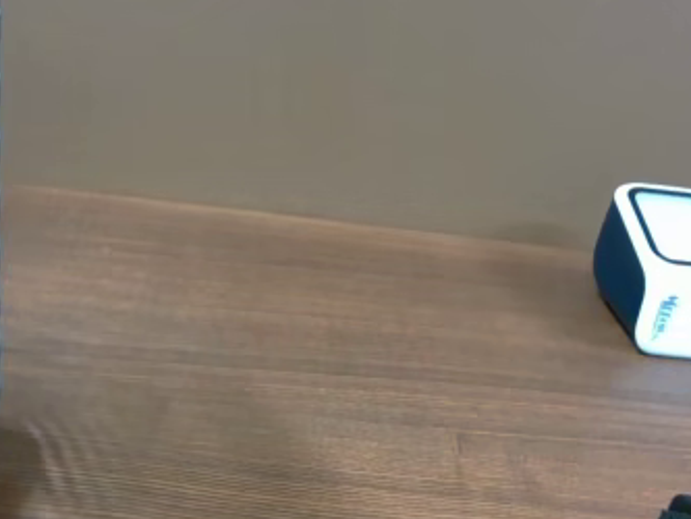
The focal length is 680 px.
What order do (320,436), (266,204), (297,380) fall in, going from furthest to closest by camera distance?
1. (266,204)
2. (297,380)
3. (320,436)

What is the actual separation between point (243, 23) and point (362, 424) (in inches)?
13.61

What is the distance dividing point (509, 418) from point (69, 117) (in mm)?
445

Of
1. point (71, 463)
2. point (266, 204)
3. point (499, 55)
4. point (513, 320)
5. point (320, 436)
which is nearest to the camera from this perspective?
point (71, 463)

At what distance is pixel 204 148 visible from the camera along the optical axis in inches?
23.64

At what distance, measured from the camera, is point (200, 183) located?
0.616 metres

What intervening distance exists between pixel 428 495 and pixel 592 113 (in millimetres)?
386

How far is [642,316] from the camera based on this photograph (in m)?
0.476

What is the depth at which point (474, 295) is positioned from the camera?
21.04 inches

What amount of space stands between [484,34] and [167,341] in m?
0.350

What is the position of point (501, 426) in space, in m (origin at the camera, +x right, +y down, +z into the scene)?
(0.090, 0.098, 0.393)

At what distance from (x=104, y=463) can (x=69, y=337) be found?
11.7cm

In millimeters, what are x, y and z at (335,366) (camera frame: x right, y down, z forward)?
(-7, 68, 424)

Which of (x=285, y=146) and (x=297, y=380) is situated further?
(x=285, y=146)

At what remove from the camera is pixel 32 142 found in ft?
1.958

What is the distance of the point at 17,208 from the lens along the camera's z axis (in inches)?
22.36

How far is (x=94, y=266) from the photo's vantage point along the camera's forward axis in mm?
498

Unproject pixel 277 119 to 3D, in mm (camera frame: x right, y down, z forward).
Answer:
(-60, -121, 589)

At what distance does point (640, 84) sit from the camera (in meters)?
0.575

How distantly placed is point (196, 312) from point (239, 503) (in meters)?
0.175

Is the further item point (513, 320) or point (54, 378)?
point (513, 320)

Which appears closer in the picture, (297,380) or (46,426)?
(46,426)

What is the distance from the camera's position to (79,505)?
298 millimetres
